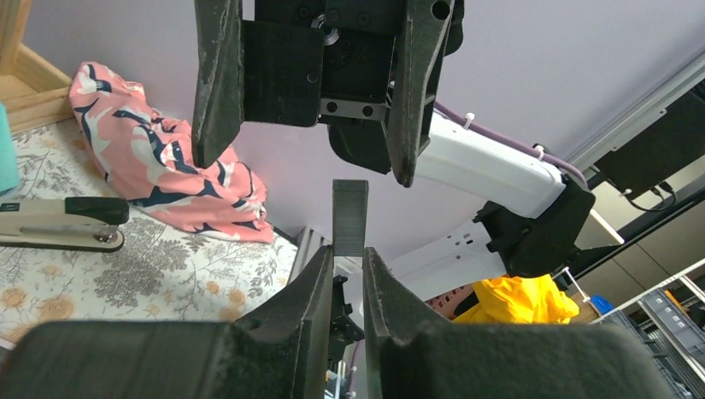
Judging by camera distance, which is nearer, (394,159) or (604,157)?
(394,159)

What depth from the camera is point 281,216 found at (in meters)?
0.81

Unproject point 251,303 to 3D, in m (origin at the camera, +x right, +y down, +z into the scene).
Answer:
(-0.157, 0.163, 0.570)

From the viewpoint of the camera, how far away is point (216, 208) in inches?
23.13

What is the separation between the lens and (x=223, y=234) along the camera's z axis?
622 mm

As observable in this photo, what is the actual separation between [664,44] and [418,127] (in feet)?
2.31

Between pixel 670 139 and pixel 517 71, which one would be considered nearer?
pixel 517 71

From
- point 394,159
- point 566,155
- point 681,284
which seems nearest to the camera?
point 394,159

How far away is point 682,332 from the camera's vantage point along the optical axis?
260.4 cm

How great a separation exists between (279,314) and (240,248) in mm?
591

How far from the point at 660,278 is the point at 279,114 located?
3757 millimetres

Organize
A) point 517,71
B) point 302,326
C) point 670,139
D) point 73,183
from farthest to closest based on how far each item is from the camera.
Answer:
point 670,139
point 517,71
point 73,183
point 302,326

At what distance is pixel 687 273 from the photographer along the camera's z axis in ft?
9.26

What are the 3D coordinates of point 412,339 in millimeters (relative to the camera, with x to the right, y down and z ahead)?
(7, 16, 41)

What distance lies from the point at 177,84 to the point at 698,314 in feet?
12.15

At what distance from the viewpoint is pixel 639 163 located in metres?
0.79

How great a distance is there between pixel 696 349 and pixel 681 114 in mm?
2768

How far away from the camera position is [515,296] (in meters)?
0.69

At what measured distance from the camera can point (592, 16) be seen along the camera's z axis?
22.73 inches

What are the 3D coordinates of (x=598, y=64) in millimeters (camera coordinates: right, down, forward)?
(414, -227, 614)

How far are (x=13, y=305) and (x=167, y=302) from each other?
0.15 meters

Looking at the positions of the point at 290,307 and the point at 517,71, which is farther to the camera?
the point at 517,71

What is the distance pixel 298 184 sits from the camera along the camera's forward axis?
767 millimetres
